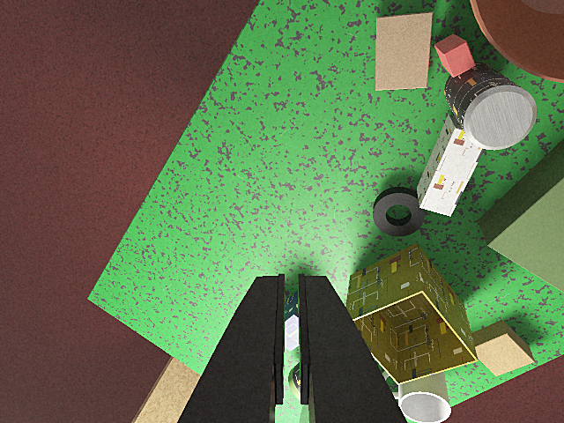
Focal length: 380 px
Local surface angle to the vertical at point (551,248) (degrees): 90°
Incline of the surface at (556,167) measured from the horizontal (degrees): 90°
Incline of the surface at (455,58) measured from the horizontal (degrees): 0°
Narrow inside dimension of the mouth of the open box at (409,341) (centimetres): 10.8 centimetres
